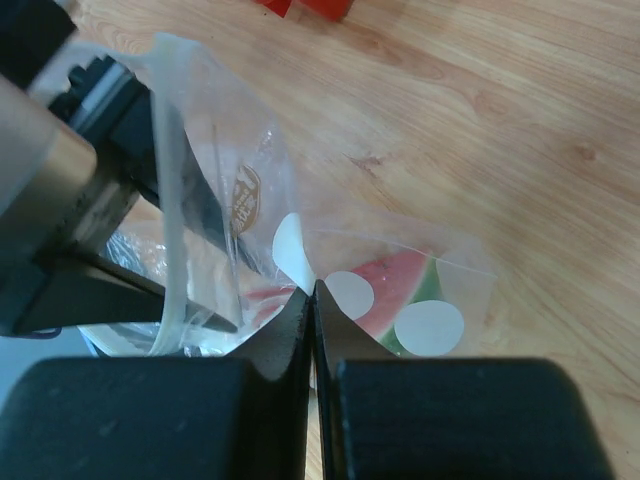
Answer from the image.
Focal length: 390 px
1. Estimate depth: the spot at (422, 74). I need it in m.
Depth: 0.218 m.
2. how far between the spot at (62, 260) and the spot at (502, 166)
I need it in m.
Estimated: 0.191 m.
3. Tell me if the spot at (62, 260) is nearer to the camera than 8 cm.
no
